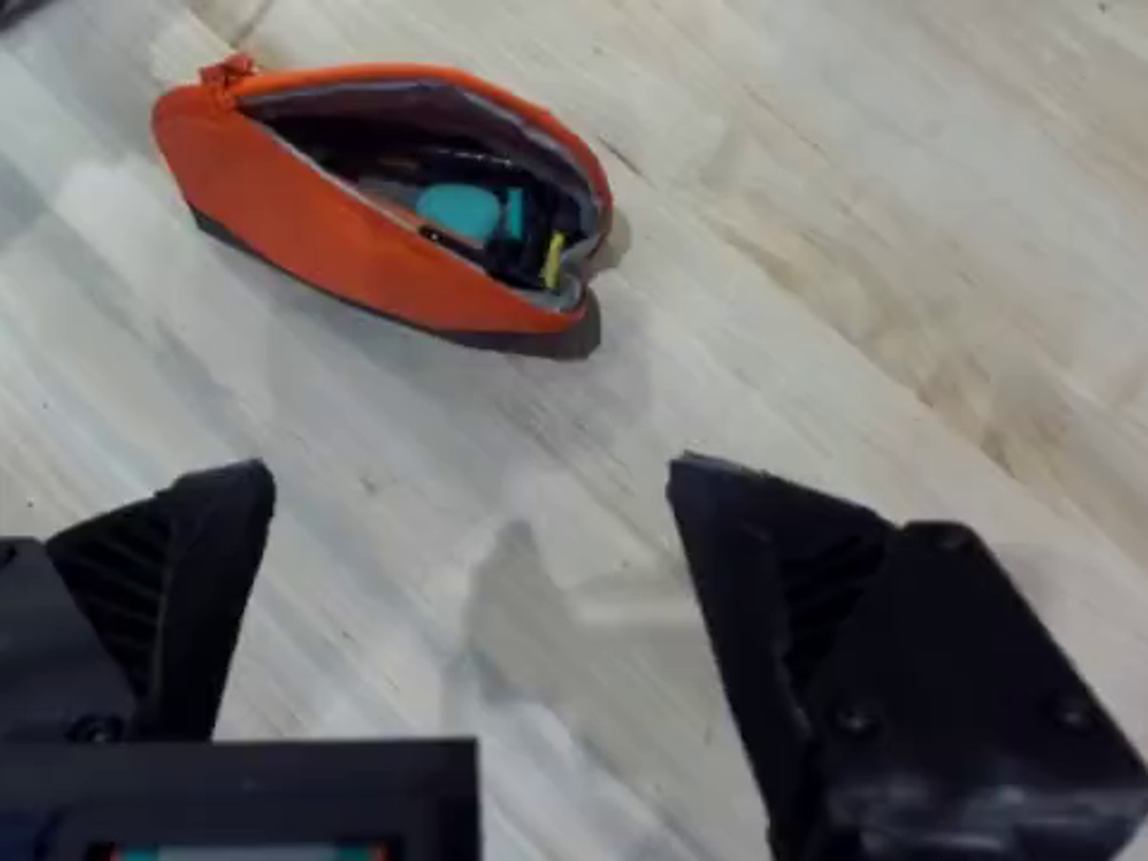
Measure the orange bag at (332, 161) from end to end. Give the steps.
True size ≈ 21.5 cm
Edge pixels: (160, 99), (593, 255)
Apparent size = √((593 − 160)² + (255 − 99)²) = 460 px
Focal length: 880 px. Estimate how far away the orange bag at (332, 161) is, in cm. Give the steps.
Distance from the camera = focal length × true size ÷ apparent size = 880 × 21.5 ÷ 460 = 41.1 cm
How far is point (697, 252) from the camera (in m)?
0.430
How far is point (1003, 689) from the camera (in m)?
0.110
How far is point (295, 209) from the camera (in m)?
0.393
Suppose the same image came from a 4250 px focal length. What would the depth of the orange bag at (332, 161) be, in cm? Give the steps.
Distance from the camera = focal length × true size ÷ apparent size = 4250 × 21.5 ÷ 460 = 198.6 cm
